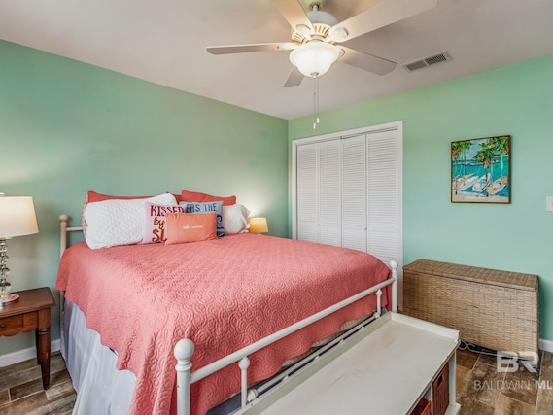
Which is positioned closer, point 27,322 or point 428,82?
point 27,322

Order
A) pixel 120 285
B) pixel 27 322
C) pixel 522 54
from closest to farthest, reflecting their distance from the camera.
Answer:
1. pixel 120 285
2. pixel 27 322
3. pixel 522 54

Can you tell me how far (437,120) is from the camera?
114 inches

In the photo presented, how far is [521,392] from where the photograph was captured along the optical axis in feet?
5.99

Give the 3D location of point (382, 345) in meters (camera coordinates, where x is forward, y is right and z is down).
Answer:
(1.67, 0.61, 0.80)

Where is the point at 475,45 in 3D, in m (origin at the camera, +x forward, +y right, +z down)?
(2.15, 1.49, -1.21)

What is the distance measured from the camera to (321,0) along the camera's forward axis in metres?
1.62

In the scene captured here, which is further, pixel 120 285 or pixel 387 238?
pixel 387 238

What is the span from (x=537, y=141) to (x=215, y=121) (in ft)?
10.3

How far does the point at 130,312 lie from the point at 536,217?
9.87ft

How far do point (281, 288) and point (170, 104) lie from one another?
2528mm

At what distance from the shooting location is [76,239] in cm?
254

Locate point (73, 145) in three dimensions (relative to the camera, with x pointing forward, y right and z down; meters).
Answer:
(2.51, -1.72, -0.53)

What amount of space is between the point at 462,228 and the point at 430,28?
1.79m

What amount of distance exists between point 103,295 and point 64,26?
1.84 metres

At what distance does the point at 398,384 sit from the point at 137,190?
267cm

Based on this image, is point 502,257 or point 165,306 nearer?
point 165,306

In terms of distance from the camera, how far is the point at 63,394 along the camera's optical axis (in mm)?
1890

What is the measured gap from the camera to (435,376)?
1.40m

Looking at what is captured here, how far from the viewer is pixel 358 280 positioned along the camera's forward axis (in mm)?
1785

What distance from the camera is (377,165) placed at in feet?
11.1

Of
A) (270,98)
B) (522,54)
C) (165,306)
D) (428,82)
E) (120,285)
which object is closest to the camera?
(165,306)

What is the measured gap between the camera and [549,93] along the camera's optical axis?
2301 mm
